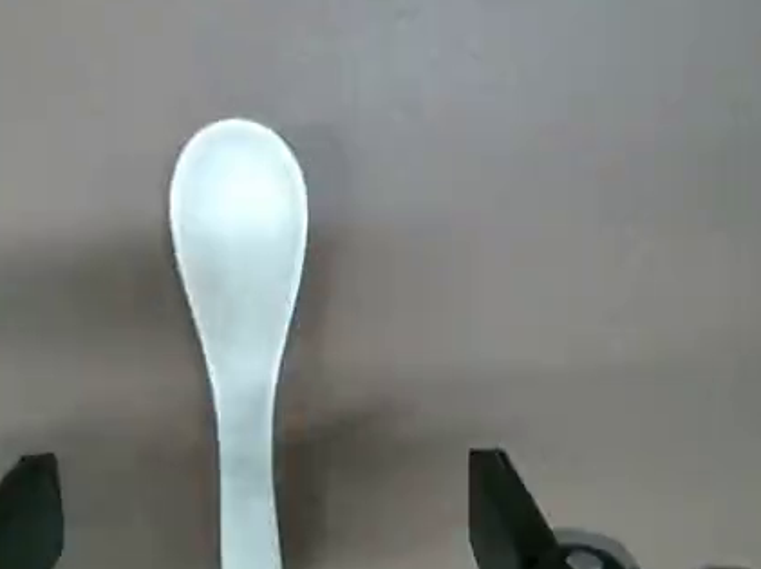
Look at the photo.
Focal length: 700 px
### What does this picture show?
It shows a white spoon on a plain greyish-brown surface, with dark gripper fingers at the bottom of the view.

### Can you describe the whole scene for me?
A white spoon lies on a plain greyish-brown surface with its bowl pointing toward the top of the photo. Two dark gripper fingers show at the bottom edge, and soft shadows fall across the surface.

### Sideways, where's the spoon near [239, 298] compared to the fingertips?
Probably 0.010 m left.

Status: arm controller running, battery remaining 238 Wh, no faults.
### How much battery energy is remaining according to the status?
238 Wh

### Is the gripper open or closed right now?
It's open.

